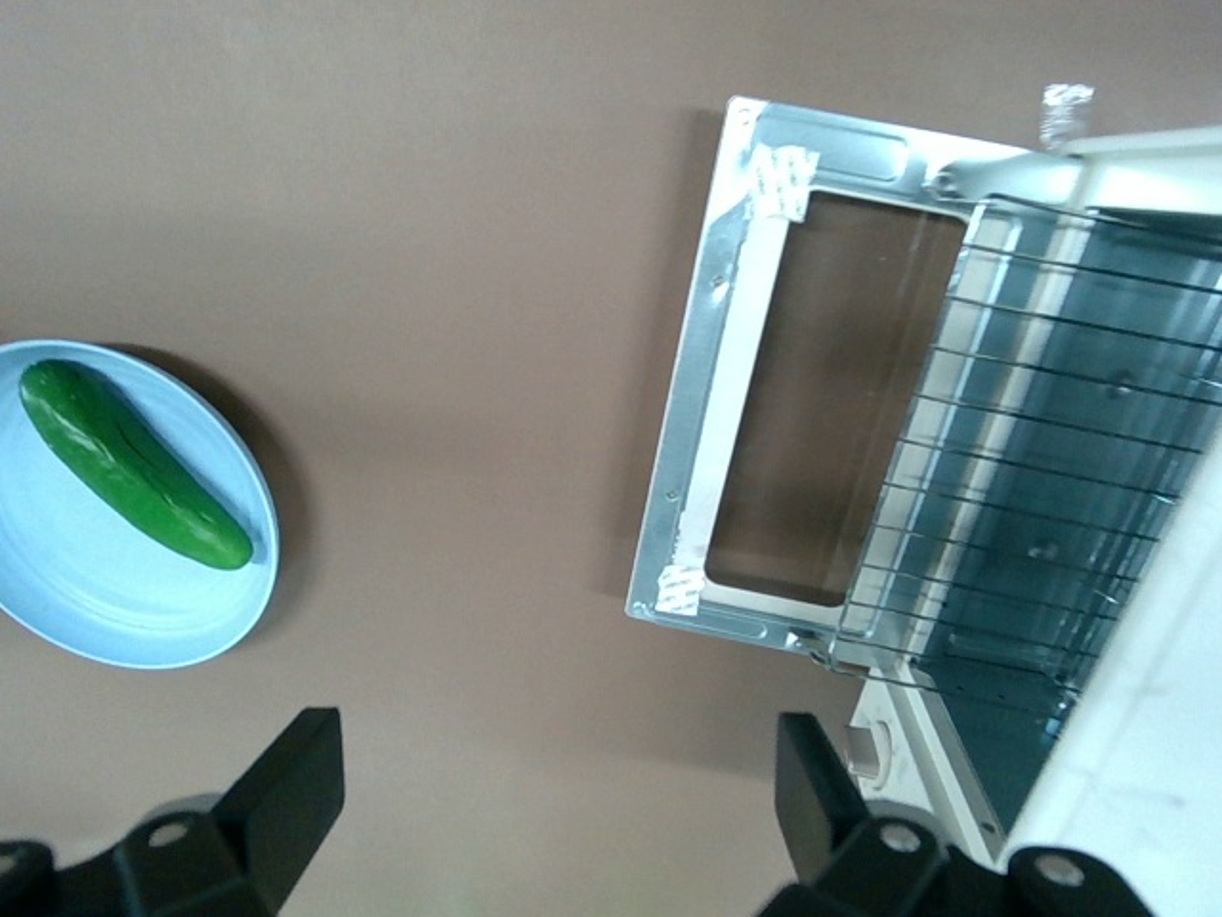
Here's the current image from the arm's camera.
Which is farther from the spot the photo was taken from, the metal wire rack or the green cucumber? The green cucumber.
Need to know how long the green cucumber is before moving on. 16 centimetres.
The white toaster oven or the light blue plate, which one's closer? The white toaster oven.
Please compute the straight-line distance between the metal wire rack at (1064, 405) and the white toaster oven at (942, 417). 6 centimetres.
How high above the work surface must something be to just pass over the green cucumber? 4 centimetres.
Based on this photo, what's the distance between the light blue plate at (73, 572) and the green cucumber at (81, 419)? 14 centimetres.
